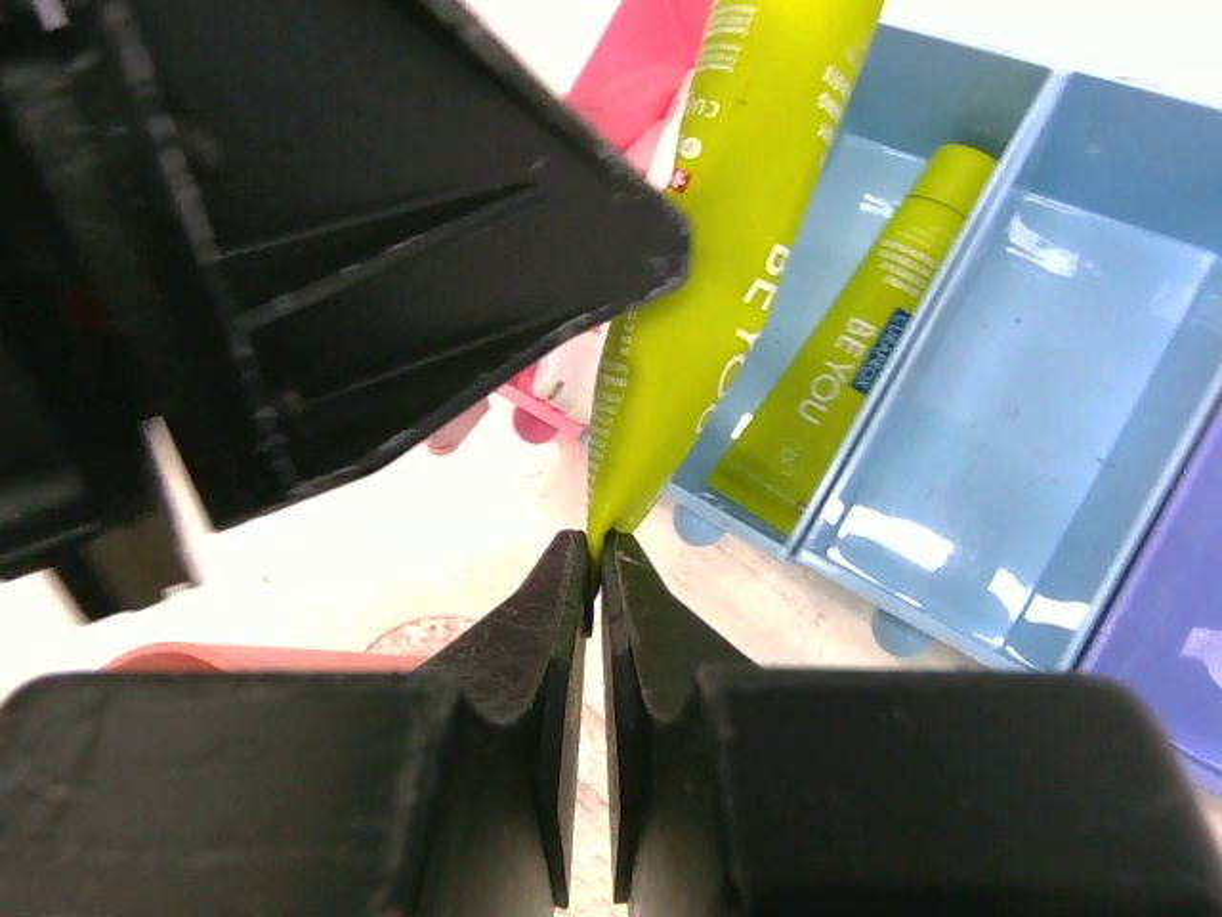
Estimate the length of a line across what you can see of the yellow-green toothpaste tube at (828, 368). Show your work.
Physical span ~ 14.7 cm
Edge pixels: (748, 508), (957, 146)
Apparent span = sqrt((957 - 748)**2 + (508 - 146)**2) = 418 px
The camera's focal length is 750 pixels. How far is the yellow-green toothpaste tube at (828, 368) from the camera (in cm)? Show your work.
Distance = focal length * physical span / apparent span = 750 * 14.7 / 418 = 26.4 cm
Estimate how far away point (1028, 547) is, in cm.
26.0
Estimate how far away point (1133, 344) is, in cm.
26.0
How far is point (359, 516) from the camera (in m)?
0.351
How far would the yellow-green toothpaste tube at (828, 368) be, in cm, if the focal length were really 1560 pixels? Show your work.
Distance = focal length * physical span / apparent span = 1560 * 14.7 / 418 = 54.9 cm
